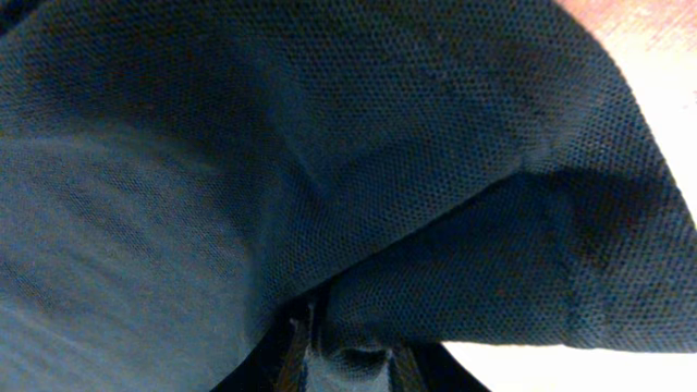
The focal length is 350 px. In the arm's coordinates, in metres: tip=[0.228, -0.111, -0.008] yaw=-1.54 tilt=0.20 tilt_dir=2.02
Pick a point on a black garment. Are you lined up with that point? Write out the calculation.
Black garment: pixel (263, 147)
Where the gripper would land: (344, 324)
Error right in the picture ≈ -0.019 m
Error up in the picture ≈ 0.048 m
Picture right, in the arm's axes = (cos(yaw), sin(yaw)) = (cos(-1.54), sin(-1.54)) = (0.031, -1.000)
Picture up, in the arm's axes = (-sin(yaw), cos(yaw)) = (1.000, 0.031)
Move = error right × picture right + error up × picture up = -0.019 × (0.031, -1.000) + 0.048 × (1.000, 0.031) = (0.047, 0.020) m
New position = tip + move = (0.228, -0.111) + (0.047, 0.020) = (0.275, -0.091) m
Length of the move = √(0.047² + 0.020²) = 0.051 m
Lined up (within 0.02 m)? 0.051 ≥ 0.02, so no
